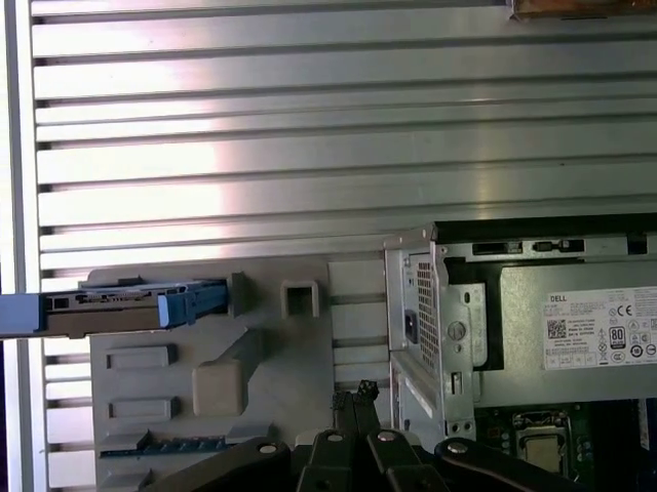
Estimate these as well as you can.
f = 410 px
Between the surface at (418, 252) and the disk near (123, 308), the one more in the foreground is the disk near (123, 308).
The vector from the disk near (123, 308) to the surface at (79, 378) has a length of 209 millimetres.
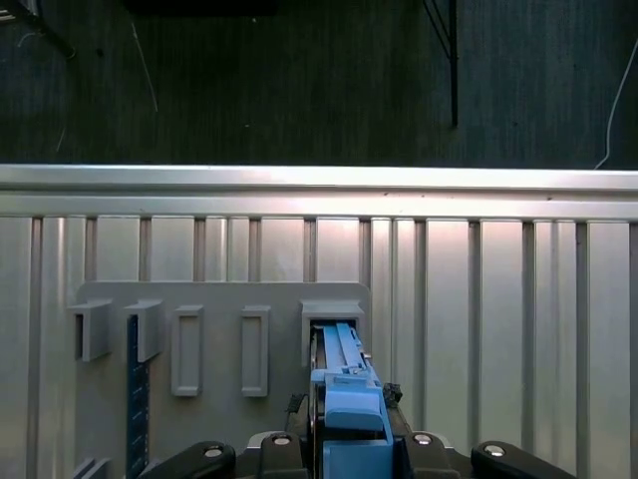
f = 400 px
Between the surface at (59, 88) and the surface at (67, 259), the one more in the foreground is the surface at (67, 259).
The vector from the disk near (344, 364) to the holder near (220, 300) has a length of 129 millimetres.
